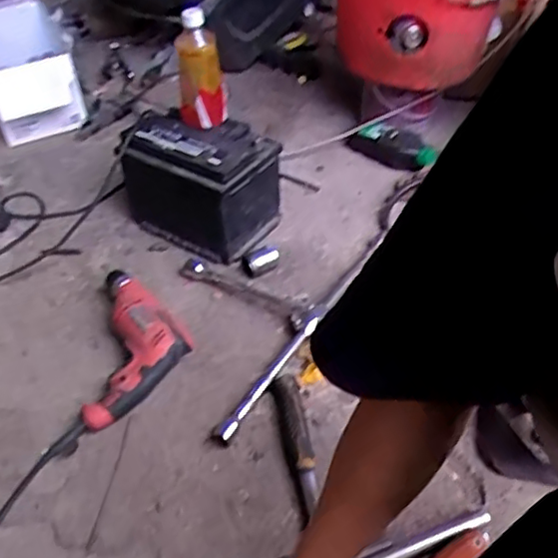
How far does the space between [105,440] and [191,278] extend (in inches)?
12.73

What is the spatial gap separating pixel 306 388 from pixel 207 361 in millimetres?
161

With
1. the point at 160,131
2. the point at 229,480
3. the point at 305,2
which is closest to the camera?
the point at 229,480

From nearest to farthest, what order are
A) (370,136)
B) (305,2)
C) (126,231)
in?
(126,231)
(370,136)
(305,2)

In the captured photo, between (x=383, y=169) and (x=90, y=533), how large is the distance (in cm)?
86.2

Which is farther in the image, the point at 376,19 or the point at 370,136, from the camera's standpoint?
the point at 370,136

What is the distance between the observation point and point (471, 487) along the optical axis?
81.2 centimetres

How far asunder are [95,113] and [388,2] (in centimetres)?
63.1

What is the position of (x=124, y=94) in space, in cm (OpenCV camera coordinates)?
(-35.7, -42.5, 146.4)

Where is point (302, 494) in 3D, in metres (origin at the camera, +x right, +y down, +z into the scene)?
(0.031, 0.276, 0.804)

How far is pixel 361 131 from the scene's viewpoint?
4.327 feet

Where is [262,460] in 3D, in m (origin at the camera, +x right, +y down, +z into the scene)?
(-0.023, 0.245, 0.847)

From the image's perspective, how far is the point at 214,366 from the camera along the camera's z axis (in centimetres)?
96.2

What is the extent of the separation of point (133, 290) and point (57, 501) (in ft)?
1.113

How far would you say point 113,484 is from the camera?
81.6 cm

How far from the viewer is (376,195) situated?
1.237 m

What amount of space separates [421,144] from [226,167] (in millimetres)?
496

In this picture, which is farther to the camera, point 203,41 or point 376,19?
point 376,19

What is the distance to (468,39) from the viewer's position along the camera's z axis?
1140mm

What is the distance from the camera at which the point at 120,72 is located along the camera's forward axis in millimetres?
1500

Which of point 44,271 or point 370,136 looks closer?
point 44,271

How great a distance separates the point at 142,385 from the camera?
887 millimetres

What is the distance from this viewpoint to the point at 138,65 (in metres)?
1.509
